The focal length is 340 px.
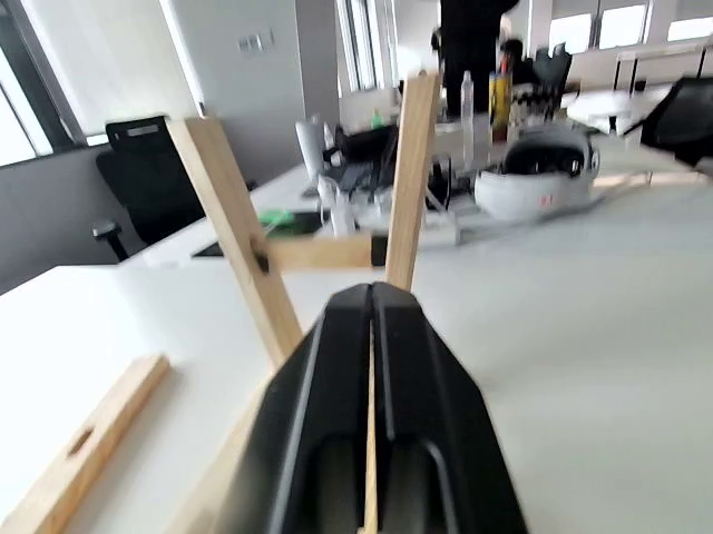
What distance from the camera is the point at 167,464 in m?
0.28

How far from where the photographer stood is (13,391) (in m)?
0.39

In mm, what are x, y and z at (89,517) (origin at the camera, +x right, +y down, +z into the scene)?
(-201, 173, 244)

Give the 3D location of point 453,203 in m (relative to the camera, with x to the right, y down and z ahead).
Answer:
(0.196, -0.171, 0.733)

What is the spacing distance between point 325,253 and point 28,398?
1.291 ft

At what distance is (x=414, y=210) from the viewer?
21.7 cm

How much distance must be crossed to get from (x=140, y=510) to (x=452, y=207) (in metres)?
0.67

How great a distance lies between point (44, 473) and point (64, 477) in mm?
24

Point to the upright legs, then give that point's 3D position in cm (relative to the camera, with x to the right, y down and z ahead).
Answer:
(235,228), at (-10.0, -4.2, 26.4)

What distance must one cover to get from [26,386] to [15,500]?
0.588 feet

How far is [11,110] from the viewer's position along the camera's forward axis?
1.49 m

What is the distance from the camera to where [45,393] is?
1.232 feet

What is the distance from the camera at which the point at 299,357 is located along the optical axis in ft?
0.23

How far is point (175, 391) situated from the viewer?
349 millimetres

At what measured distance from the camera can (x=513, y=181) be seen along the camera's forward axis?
552 mm

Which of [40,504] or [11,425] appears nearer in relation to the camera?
[40,504]

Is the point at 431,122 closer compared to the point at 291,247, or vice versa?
the point at 431,122

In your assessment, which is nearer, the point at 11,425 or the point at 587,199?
the point at 11,425
